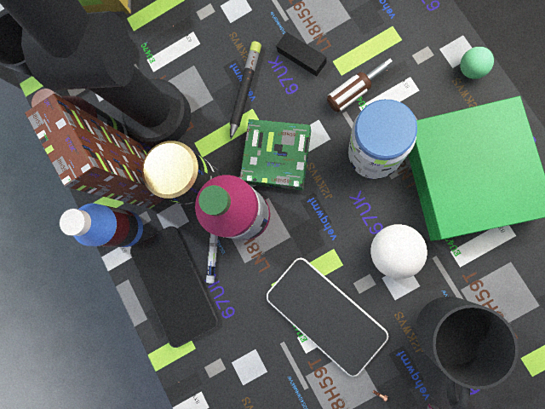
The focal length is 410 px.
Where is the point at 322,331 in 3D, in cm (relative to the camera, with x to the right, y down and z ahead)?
(6.4, 16.4, 52.3)

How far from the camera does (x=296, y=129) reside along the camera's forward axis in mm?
541

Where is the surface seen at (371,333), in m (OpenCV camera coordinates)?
(0.126, 0.164, 0.514)

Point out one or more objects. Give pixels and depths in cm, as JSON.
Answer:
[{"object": "jar", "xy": [381, 138], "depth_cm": 43.5}, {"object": "screwdriver", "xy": [354, 88], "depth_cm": 53.6}, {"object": "phone", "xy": [174, 286], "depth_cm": 55.8}, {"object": "ball", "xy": [477, 62], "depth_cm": 50.8}]

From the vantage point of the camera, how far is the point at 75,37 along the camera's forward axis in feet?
1.20

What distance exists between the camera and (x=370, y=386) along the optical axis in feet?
1.69

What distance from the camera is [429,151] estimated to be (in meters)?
0.49

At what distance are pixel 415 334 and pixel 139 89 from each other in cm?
45.2

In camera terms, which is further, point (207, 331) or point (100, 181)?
point (207, 331)

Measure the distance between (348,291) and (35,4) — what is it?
446mm

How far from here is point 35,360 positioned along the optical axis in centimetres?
82.4

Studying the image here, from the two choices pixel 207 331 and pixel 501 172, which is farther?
pixel 207 331

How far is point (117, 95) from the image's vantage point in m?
0.46

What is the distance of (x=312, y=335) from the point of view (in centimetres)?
52.4

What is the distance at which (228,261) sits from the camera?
0.56 m

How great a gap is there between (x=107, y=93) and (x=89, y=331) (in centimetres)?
77.6

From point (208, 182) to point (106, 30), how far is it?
0.583 ft

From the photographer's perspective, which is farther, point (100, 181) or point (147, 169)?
point (147, 169)
